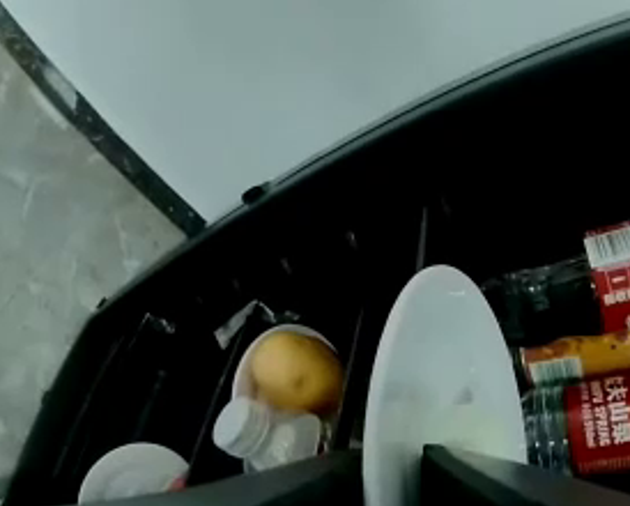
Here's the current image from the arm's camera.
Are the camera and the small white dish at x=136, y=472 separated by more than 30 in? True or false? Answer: False
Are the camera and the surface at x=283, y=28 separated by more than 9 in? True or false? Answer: True
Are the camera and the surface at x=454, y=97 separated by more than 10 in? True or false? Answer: False
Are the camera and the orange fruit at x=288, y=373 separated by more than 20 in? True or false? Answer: False
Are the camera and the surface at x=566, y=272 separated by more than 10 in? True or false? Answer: False
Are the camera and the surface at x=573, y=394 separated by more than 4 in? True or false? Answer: True
